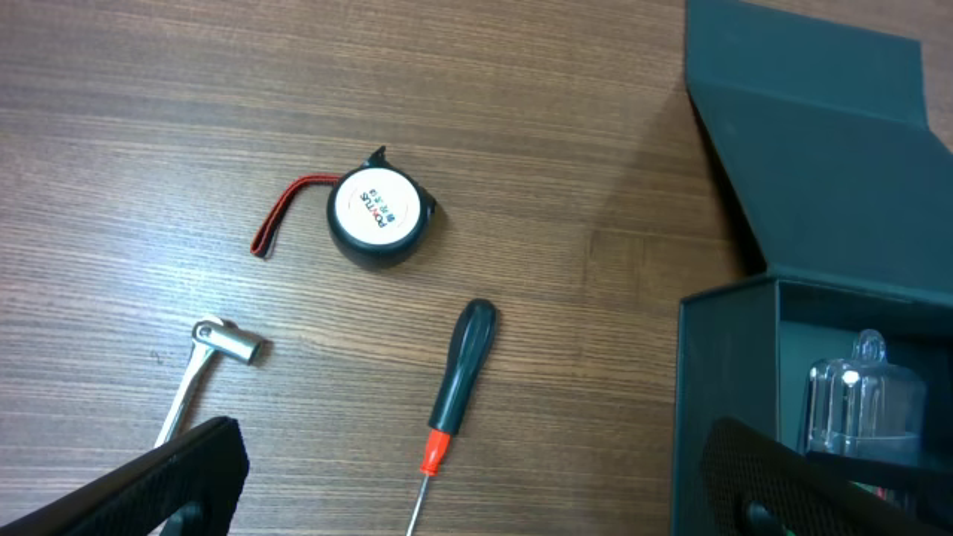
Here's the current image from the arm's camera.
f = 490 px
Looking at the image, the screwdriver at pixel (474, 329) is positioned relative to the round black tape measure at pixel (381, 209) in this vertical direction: down.
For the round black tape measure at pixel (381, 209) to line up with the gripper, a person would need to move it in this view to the right.
